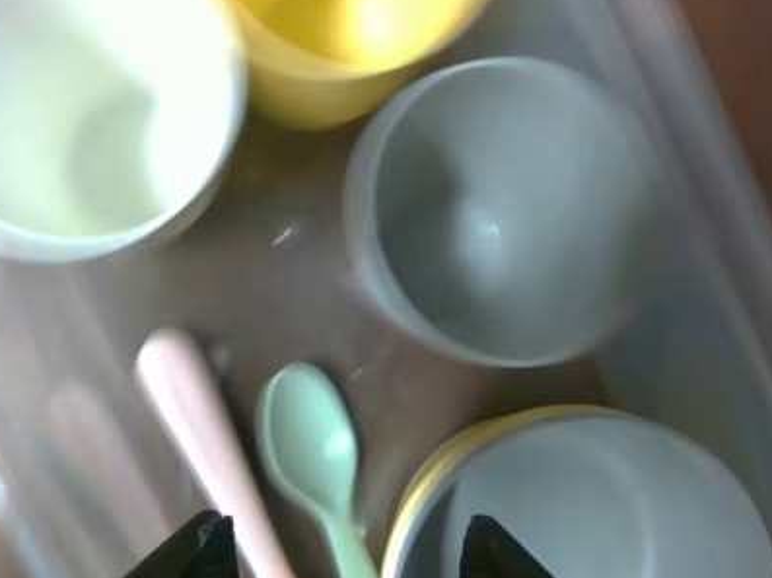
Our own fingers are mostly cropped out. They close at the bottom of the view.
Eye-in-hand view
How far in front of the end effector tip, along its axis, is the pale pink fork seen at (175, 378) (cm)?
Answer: The axial distance from the jaws to the pale pink fork seen at (175, 378) is 13.5 cm.
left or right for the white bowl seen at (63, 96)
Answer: In the photo, the white bowl seen at (63, 96) is found to the left of the gripper.
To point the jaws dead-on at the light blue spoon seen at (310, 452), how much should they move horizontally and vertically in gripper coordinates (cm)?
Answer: Aligning the claw with the light blue spoon seen at (310, 452) in the end effector's frame takes 1.2 cm to the left and 7.0 cm down.
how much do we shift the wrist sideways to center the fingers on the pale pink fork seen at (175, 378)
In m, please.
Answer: The arm's lateral step to align the jaws with the pale pink fork seen at (175, 378) is 0.062 m to the left.
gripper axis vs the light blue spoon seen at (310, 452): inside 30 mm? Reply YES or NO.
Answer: NO
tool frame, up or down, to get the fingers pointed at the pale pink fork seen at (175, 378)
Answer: To aim directly at the pale pink fork seen at (175, 378), the end effector must shift, in its own frame, down.
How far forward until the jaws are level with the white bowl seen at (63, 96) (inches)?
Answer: Along the tool axis, the white bowl seen at (63, 96) sits beyond the tool tip by 3.5 in.
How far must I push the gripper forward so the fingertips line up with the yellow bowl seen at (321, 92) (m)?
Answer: Along where the gripper points, the separation between its tips and the yellow bowl seen at (321, 92) is 0.101 m.
